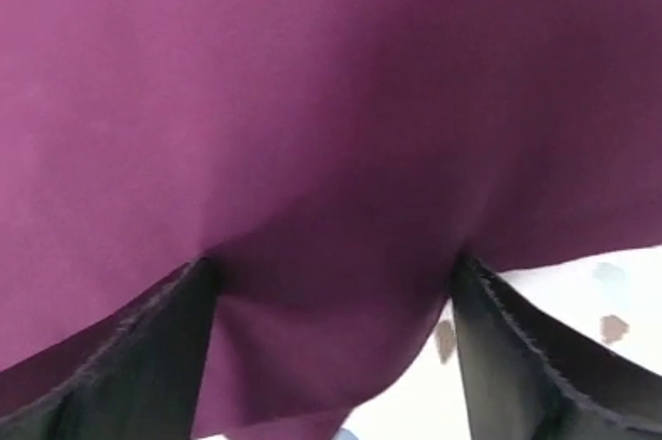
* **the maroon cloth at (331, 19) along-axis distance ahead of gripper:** 2 cm
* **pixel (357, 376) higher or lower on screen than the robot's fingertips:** lower
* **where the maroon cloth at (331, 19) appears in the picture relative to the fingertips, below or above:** above
